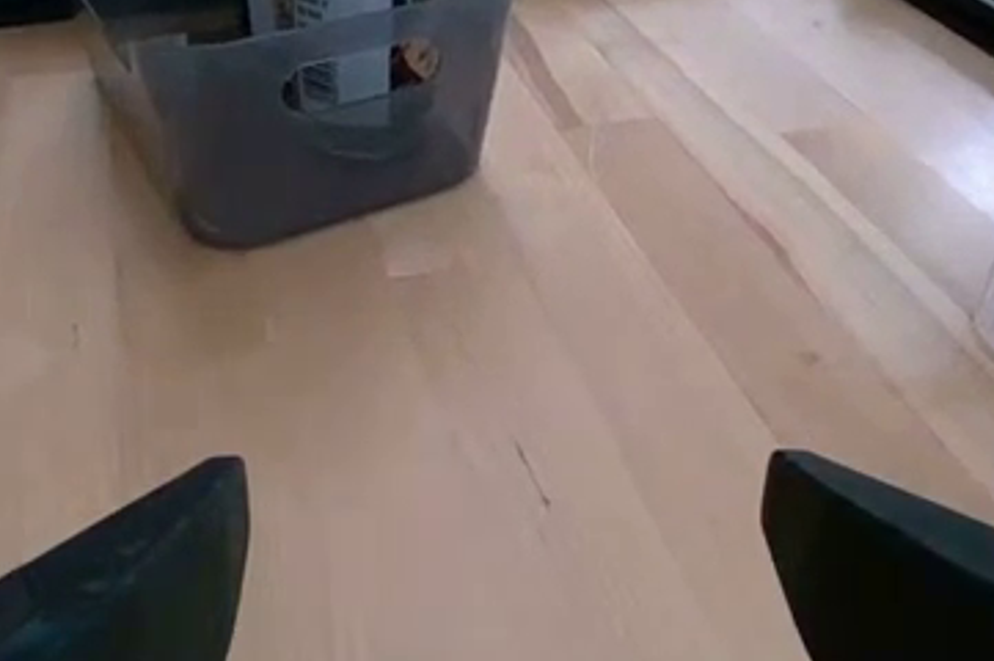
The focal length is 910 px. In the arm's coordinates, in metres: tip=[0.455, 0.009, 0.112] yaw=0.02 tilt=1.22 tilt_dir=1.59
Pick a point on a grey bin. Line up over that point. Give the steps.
Grey bin: pixel (295, 81)
Where the gripper would land: below the image
Offset right in the image ≈ -0.052 m
Offset up in the image ≈ 0.213 m
Image right, in the arm's axes = (cos(yaw), sin(yaw)) = (cos(0.02), sin(0.02)) = (1.000, 0.020)
Image up, in the arm's axes = (-sin(yaw), cos(yaw)) = (-0.020, 1.000)
Move = offset right · image right + offset up · image up = -0.052 · (1.000, 0.020) + 0.213 · (-0.020, 1.000) = (-0.056, 0.212) m
New position = tip + move = (0.455, 0.009) + (-0.056, 0.212) = (0.399, 0.221) m
Length of the move = √((-0.056)² + 0.212²) = 0.219 m
Lined up to begin with (within 0.02 m)? 0.219 ≥ 0.02, so no
